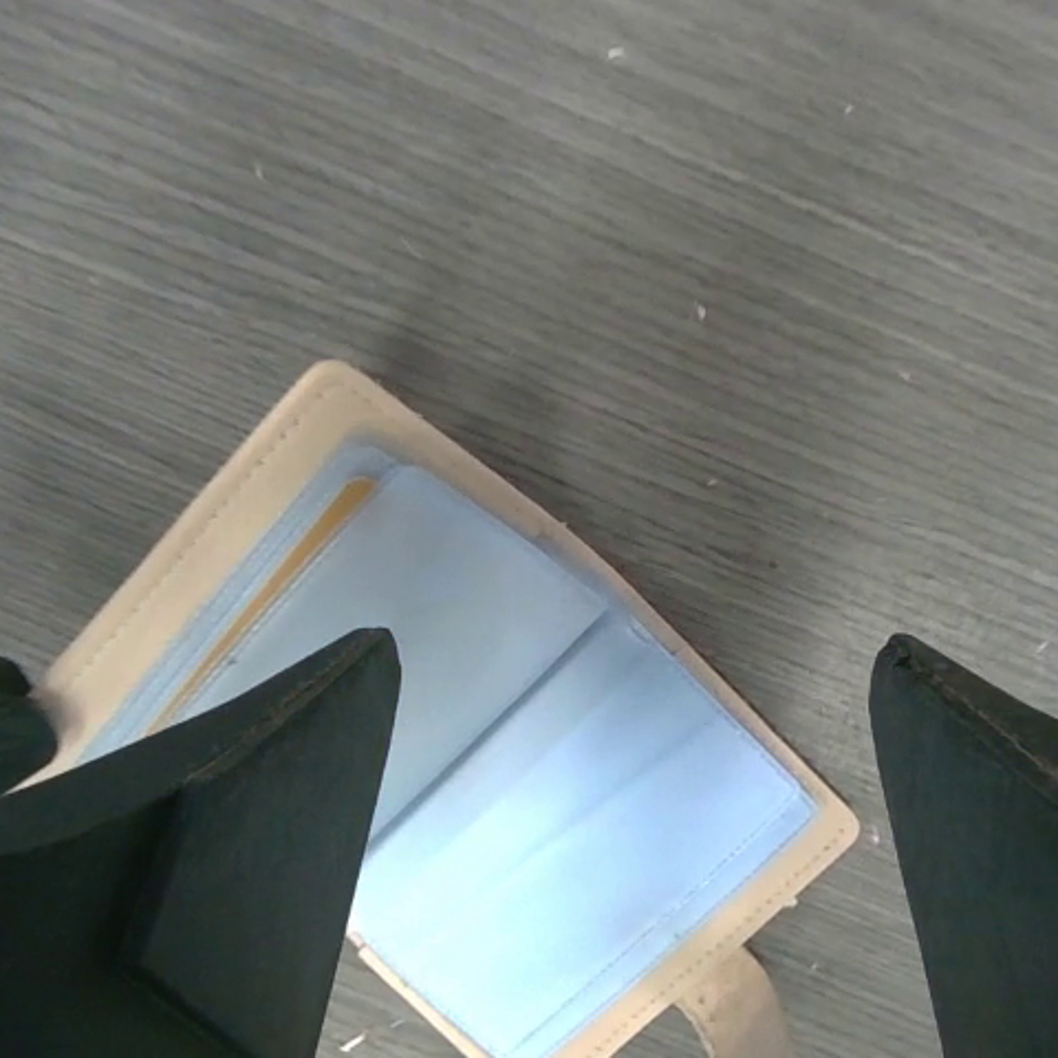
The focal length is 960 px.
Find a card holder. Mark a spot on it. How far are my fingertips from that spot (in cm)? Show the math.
Where the fingertips would meet: pixel (625, 657), depth ≈ 14.9 cm
Card holder: pixel (607, 825), depth ≈ 20.3 cm
Ahead = object depth - fingertip depth = 20.3 - 14.9 = 5.4 cm
Right of the fingertips ≈ -0.5 cm
Down from the fingertips ≈ 4.3 cm
Distance = sqrt(ahead^2 + right^2 + down^2) = sqrt(5.4^2 + (-0.5)^2 + 4.3^2) = 6.9 cm
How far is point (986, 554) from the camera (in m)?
0.20
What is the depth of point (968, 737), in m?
0.10
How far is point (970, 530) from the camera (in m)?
0.20
